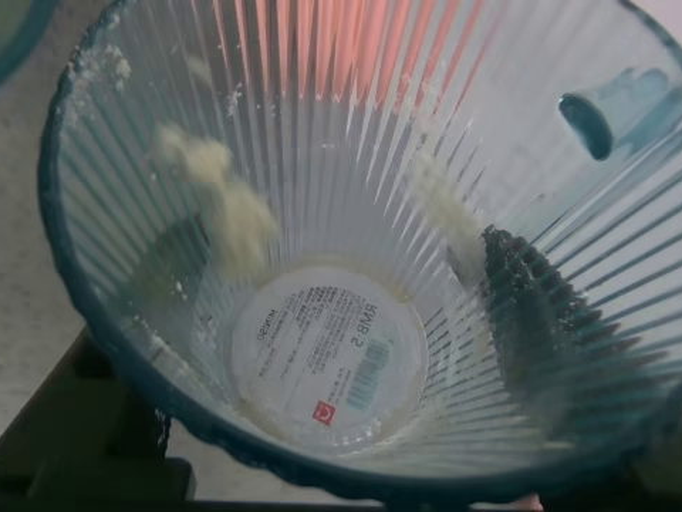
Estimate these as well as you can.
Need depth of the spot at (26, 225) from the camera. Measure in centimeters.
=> around 19.3 centimeters
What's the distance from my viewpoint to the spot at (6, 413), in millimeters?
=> around 194 millimeters
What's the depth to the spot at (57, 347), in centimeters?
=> around 20.9 centimeters
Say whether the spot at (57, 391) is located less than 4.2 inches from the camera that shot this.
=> yep
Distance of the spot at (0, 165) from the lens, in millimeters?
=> around 182 millimeters
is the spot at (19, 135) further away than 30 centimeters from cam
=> nope
